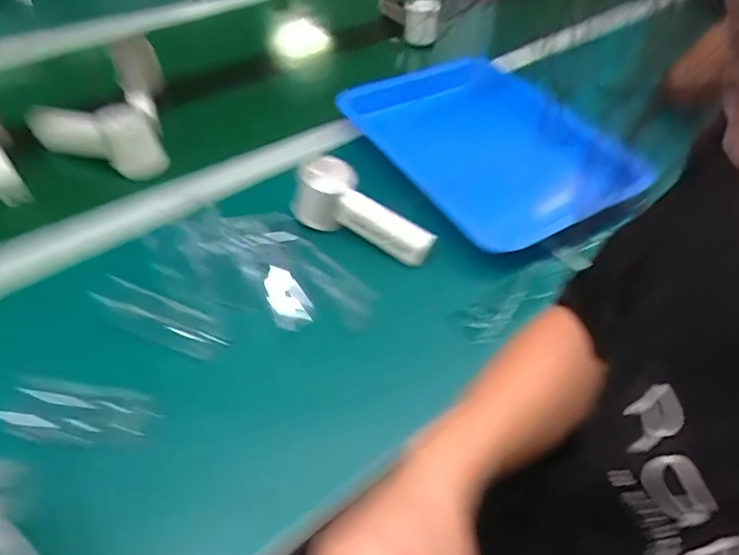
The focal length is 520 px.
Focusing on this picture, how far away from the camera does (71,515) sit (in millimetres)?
381

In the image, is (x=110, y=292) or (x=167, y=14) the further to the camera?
(x=167, y=14)

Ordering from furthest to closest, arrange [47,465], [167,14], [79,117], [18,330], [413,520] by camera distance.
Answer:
[167,14], [79,117], [18,330], [47,465], [413,520]

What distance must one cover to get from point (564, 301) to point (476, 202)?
426 mm

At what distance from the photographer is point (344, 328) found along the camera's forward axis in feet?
1.58

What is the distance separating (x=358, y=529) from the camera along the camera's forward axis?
281 mm

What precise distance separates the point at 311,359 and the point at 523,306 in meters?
0.21

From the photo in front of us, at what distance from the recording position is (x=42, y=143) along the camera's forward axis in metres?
0.62

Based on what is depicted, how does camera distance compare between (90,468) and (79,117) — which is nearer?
(90,468)

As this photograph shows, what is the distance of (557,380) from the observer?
372mm

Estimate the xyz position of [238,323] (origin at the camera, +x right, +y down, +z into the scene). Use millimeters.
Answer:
(-117, 41, 463)

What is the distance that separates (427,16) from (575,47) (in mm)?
261

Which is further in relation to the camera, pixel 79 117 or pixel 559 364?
pixel 79 117

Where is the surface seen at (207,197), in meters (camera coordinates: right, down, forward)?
(-0.183, -0.090, 0.584)

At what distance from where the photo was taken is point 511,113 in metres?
0.82

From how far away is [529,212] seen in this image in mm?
872

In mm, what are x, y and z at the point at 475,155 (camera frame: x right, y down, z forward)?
(162, -187, 794)

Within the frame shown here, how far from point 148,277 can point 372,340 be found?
206 mm

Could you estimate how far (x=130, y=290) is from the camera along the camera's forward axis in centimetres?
44.1

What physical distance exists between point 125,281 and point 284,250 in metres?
0.14

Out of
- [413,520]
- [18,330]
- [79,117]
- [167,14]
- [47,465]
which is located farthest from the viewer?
[167,14]

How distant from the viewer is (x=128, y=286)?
0.44 metres

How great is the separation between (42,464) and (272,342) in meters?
0.19
